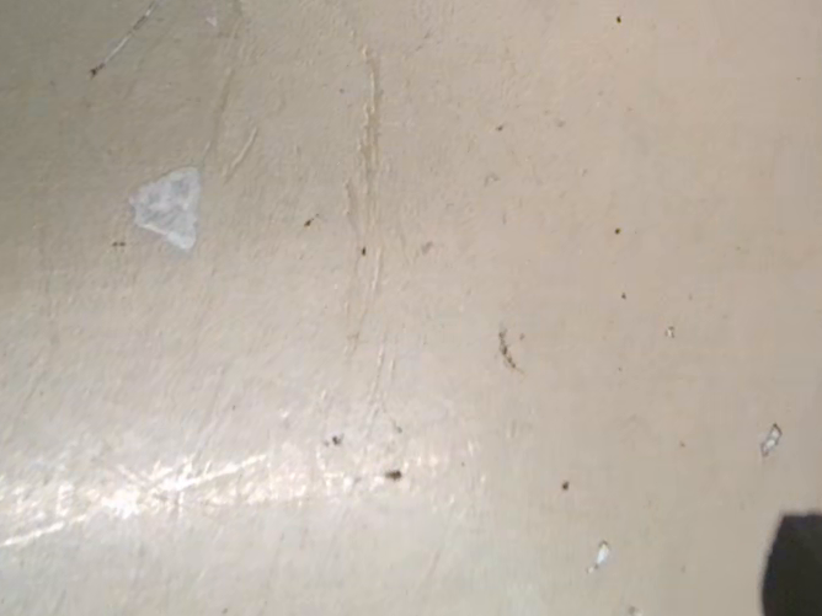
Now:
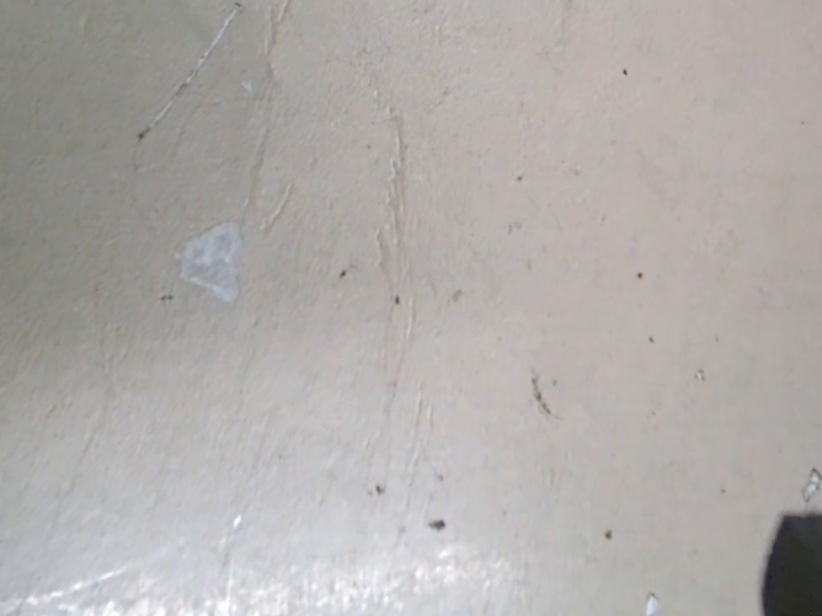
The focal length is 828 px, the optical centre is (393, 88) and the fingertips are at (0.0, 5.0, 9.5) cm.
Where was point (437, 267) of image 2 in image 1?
[407, 218]
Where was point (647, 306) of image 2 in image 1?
[622, 263]
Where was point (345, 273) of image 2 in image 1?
[310, 222]
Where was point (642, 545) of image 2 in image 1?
[598, 496]
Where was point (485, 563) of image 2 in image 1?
[439, 512]
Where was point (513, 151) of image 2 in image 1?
[495, 100]
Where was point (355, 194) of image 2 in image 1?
[324, 141]
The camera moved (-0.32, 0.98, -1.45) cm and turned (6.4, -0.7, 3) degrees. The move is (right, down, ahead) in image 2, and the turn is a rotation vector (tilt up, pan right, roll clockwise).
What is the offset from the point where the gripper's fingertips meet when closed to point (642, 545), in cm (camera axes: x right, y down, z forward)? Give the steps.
Match in image 1: (598, 496)
Lens distortion: small
With the camera's turn undone = (598, 496) rotated by (-6.4, 0.7, -3) degrees = (647, 607)
Shift in y = 607 - 545 = 62 px
Pixels from centre = 607 - 88 = 519 px
Depth = (focal length * move down - pixels from centre * move ahead) / shift = (828 * 0.98 - 519 * (-1.45)) / 62 = (811.44 - (-752.55)) / 62 = 1563.99 / 62 = 25.2 cm
Right of the camera ≈ 7.6 cm
Down from the camera ≈ 13.1 cm
Offset = (right, down, depth) - fingertips = (7.6, 13.1, 25.2) - (0.0, 5.0, 9.5) = (7.6, 8.1, 15.7) cm
Would closing now pinch that exact spot? no
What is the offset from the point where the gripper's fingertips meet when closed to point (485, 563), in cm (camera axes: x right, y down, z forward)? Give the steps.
Match in image 1: (439, 512)
Lens distortion: small
With the camera's turn undone = (439, 512) rotated by (-6.4, 0.7, -3) degrees = (479, 633)
Shift in y = 633 - 563 = 70 px
Pixels from centre = 633 - 88 = 545 px
Depth = (focal length * move down - pixels from centre * move ahead) / shift = (828 * 0.98 - 545 * (-1.45)) / 70 = (811.44 - (-790.25)) / 70 = 1601.69 / 70 = 22.9 cm
Right of the camera ≈ 2.6 cm
Down from the camera ≈ 12.4 cm
Offset = (right, down, depth) - fingertips = (2.6, 12.4, 22.9) - (0.0, 5.0, 9.5) = (2.6, 7.4, 13.4) cm
Would closing now pinch that exact spot? no
